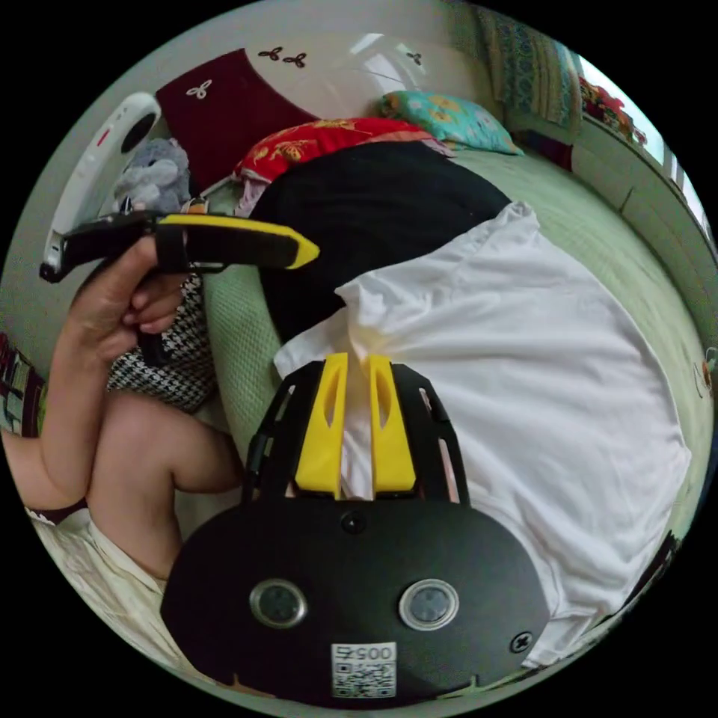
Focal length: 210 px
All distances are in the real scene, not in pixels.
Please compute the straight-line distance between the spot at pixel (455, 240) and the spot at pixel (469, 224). Best guess: 4.2cm.
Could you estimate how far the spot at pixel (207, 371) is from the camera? The depth is 67.7cm.
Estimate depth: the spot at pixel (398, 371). Around 10.3cm.
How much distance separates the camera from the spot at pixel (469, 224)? Somewhere near 19.6cm.
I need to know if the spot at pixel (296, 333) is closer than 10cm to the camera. no
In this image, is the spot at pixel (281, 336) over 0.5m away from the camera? no
